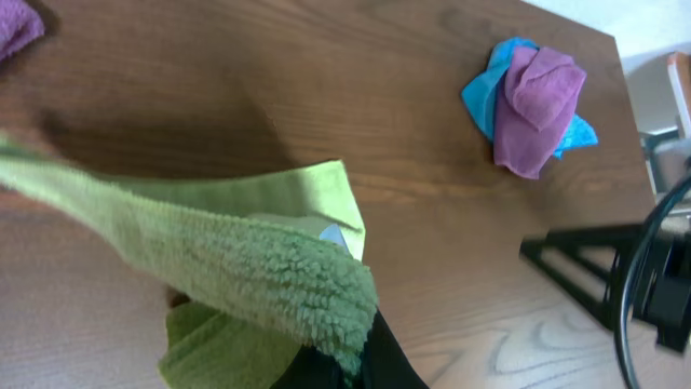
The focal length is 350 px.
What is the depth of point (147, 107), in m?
0.295
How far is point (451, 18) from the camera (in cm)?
51.5
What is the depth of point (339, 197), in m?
0.367
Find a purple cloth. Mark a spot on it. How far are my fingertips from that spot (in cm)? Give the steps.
Where the fingertips would meet: pixel (344, 319), depth ≈ 9.5 cm
Purple cloth: pixel (545, 79), depth ≈ 50.4 cm
Ahead = object depth - fingertip depth = 50.4 - 9.5 = 40.9 cm
Right of the fingertips ≈ 28.7 cm
Down from the fingertips ≈ -20.1 cm
Total distance = √(ahead² + right² + down²) = √(40.9² + 28.7² + (-20.1)²) = 53.9 cm
